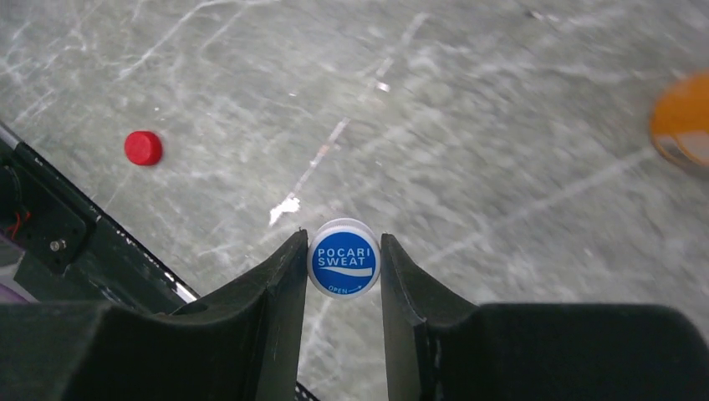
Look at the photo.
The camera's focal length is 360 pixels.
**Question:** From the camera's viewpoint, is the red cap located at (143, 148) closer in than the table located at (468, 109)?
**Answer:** No

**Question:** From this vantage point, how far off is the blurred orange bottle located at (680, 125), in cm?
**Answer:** 22.0cm from the camera.

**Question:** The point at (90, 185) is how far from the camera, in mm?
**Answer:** About 354mm from the camera.

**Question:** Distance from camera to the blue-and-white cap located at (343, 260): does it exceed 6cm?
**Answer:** Yes

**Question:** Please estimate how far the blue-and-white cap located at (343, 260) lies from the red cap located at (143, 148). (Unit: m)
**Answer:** About 0.278m.

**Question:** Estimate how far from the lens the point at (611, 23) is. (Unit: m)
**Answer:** About 0.253m.

